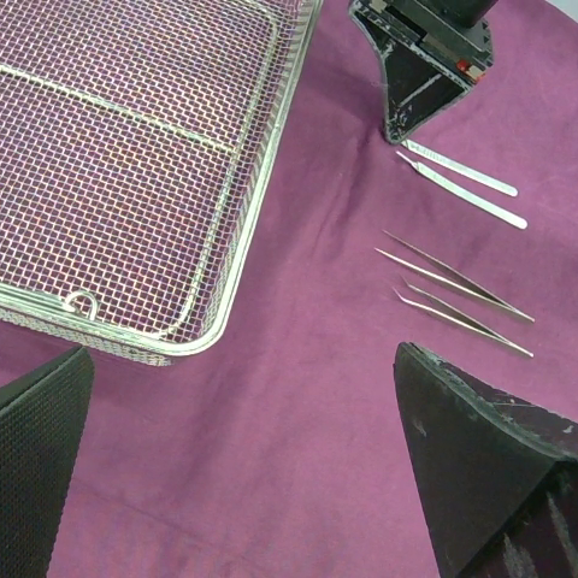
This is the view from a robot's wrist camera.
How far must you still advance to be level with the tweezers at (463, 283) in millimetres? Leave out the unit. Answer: 176
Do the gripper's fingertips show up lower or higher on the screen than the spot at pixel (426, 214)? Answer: lower
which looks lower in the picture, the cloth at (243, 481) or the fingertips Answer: the cloth at (243, 481)
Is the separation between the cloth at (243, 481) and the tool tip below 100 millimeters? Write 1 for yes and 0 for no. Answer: 0
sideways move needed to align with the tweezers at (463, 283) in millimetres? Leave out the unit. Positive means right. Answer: 166
